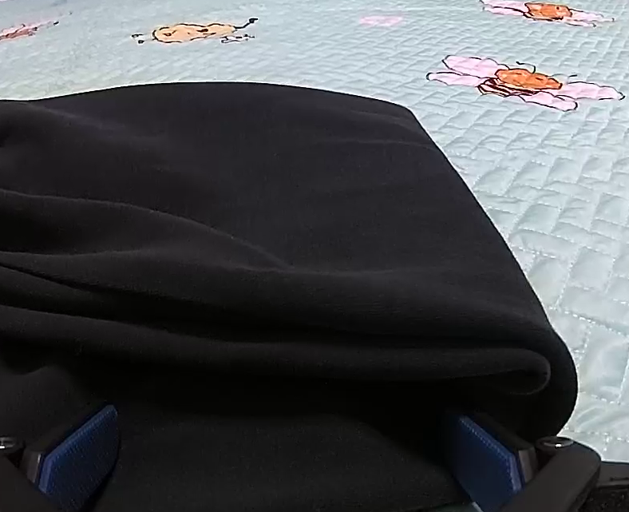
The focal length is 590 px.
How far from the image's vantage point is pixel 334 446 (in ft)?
0.395

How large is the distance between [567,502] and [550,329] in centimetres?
5.4

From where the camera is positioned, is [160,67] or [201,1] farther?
[201,1]

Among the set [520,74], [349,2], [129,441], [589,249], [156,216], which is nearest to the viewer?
[129,441]

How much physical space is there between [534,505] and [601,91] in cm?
41.1

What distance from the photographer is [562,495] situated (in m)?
0.074

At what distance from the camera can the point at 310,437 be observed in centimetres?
12.2

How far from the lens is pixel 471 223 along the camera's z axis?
0.565 ft

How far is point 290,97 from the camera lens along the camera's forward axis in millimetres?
221

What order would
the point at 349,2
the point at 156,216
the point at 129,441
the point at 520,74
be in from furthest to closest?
the point at 349,2 → the point at 520,74 → the point at 156,216 → the point at 129,441

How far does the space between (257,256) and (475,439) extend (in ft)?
0.205

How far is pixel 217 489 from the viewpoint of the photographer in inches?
4.43

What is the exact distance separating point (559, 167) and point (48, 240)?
0.778 ft

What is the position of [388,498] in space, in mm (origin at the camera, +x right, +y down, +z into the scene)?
(16, 50, 114)

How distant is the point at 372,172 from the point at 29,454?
0.446 ft

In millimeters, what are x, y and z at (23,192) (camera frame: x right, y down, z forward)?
(-87, -19, 162)

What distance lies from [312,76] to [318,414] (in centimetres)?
33.7

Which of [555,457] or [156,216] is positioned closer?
[555,457]

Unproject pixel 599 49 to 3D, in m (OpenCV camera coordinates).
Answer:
(0.287, -0.206, 0.519)

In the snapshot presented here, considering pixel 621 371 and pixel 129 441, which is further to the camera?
pixel 621 371

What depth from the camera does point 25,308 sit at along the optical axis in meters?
0.134

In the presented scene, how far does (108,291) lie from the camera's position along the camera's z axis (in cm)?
12.6

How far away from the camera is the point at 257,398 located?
4.99 inches
